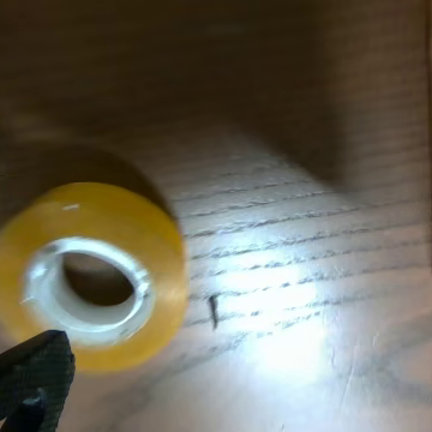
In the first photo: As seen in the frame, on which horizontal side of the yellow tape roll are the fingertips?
right
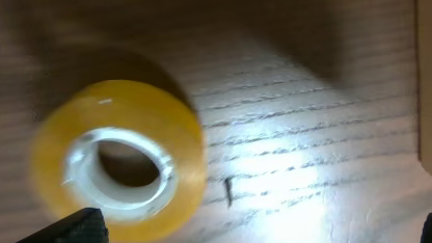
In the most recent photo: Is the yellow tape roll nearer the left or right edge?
left
